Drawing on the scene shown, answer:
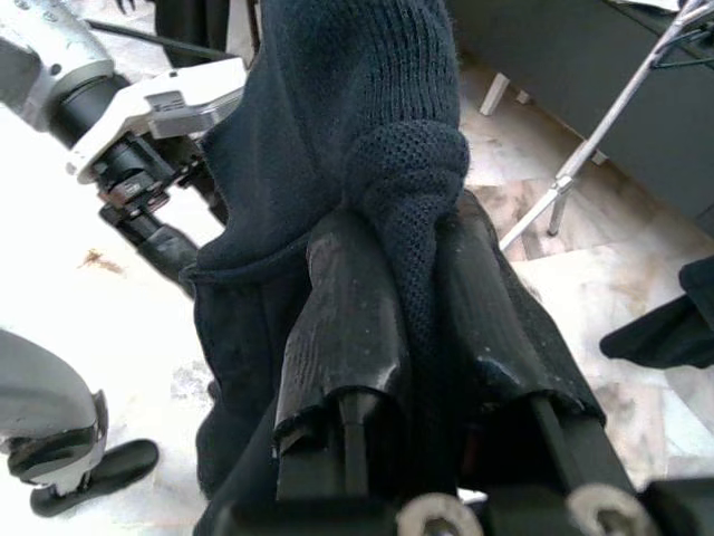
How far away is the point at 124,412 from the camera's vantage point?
2.629ft

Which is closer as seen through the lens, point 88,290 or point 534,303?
point 534,303

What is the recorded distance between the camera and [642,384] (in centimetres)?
102.7

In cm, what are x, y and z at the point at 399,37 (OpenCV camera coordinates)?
(0.7, -3.6, 7.3)

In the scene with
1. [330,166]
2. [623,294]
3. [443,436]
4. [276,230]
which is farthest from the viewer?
[623,294]

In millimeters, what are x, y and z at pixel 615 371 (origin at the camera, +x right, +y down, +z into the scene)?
(590, 249, 1033)

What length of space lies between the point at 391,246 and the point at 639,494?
4.8 cm

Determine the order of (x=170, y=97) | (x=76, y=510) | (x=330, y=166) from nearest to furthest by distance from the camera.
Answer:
1. (x=330, y=166)
2. (x=170, y=97)
3. (x=76, y=510)

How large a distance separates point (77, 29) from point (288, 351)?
271mm

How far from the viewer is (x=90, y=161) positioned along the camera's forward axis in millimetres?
234

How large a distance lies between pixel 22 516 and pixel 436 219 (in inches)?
36.28

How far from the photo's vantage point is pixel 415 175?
67 millimetres

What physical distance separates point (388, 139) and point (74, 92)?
0.795ft

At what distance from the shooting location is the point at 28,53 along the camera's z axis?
0.766 feet

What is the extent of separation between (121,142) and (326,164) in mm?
189

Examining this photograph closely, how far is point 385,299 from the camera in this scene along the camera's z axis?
0.060 meters

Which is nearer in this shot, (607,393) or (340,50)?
(340,50)

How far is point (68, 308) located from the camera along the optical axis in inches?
34.24

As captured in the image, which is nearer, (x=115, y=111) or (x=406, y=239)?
(x=406, y=239)

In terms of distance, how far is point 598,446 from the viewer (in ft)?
0.216

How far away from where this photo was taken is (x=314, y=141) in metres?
0.098

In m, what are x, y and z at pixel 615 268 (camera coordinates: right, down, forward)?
(0.708, 0.017, 1.240)

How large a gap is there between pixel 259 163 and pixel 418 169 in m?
0.075
